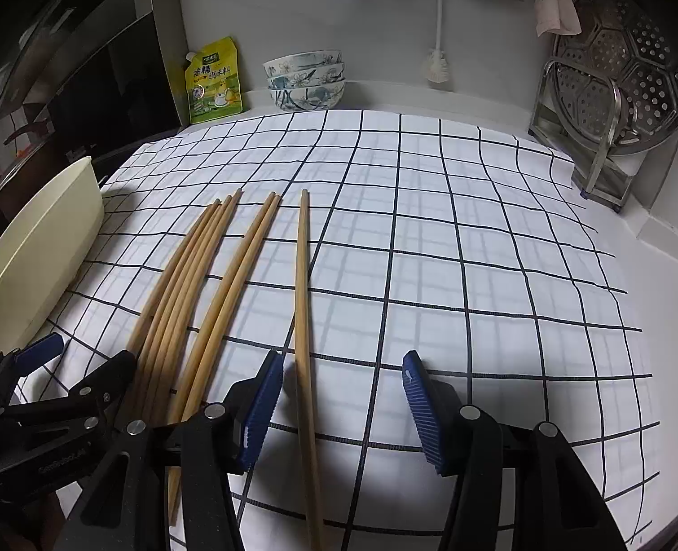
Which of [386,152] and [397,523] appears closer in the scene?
[397,523]

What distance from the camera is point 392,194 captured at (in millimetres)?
217

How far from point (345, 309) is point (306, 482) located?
0.091m

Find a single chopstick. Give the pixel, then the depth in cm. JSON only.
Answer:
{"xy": [303, 303], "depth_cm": 15.1}

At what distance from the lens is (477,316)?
0.459 ft

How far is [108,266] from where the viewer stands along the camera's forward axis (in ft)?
0.624

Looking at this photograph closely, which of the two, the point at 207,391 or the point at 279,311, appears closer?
the point at 207,391

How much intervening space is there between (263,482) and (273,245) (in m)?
0.144

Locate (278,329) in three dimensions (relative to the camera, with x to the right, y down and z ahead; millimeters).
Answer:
(-32, 28, 143)

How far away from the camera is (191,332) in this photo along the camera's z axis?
0.142m

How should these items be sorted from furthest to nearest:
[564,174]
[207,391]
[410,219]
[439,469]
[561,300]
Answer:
[564,174] → [410,219] → [561,300] → [207,391] → [439,469]

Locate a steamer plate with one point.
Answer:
[591,99]

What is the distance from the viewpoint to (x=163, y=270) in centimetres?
17.5

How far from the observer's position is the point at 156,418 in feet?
0.349

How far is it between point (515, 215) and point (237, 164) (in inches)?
11.11

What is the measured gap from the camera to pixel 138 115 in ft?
1.344

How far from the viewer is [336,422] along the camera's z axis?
0.360 feet

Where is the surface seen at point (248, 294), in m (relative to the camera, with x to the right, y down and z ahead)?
(-0.054, 0.011, 0.158)

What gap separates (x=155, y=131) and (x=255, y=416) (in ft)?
2.090
